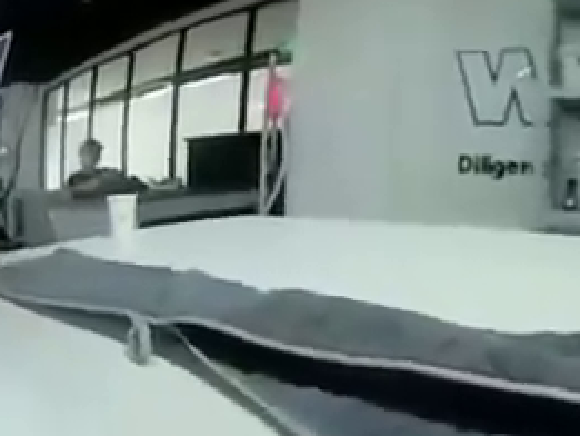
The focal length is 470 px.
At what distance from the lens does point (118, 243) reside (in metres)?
0.906

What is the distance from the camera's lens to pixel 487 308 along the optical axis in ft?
1.316

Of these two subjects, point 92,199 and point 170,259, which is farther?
point 92,199

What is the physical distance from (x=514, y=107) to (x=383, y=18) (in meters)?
1.014

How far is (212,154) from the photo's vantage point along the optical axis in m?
4.486

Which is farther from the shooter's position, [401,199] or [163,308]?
[401,199]

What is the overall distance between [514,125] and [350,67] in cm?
111.1

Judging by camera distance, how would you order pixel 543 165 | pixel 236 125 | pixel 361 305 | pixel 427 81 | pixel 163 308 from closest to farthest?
1. pixel 361 305
2. pixel 163 308
3. pixel 543 165
4. pixel 427 81
5. pixel 236 125

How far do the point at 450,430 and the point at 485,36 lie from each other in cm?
278.0

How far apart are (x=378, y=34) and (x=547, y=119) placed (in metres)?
1.183

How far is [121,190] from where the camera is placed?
289.3 centimetres

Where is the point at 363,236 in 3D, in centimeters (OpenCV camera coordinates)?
(13.9, 3.6, 88.6)

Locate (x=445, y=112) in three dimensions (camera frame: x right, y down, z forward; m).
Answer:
(0.898, -0.641, 2.660)

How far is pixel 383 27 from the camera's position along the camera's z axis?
9.096ft

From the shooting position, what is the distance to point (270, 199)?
123.69 inches

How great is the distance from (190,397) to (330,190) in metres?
2.835

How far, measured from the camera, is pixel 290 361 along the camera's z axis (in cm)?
27.8

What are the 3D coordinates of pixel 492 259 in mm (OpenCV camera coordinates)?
(288, 59, 628)

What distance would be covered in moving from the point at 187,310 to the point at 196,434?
11.4cm

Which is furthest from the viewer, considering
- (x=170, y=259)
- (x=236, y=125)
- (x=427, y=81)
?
(x=236, y=125)

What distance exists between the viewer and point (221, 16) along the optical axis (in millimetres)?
4544

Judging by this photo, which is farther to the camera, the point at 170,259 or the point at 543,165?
the point at 543,165

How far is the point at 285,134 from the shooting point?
303.0 centimetres
